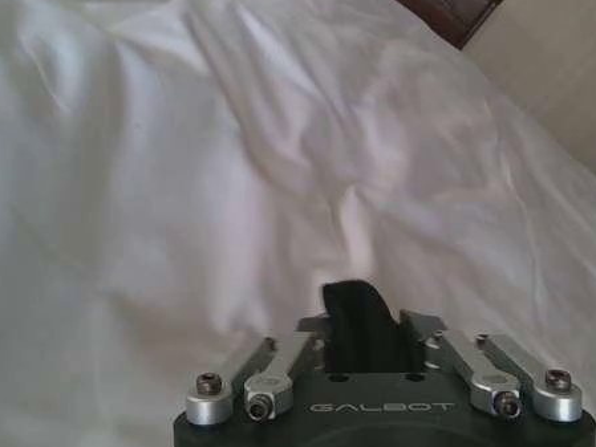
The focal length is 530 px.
please estimate depth for pixel (7,163) Answer: ~183 mm
In the actual world, pixel (7,163) is how far from pixel (361,190)? Answer: ~224 mm
How far is pixel (356,101) away from pixel (486,139)? Answer: ~308 mm
So how far away from us is pixel (74,288) in this picture? Answer: ~181 mm
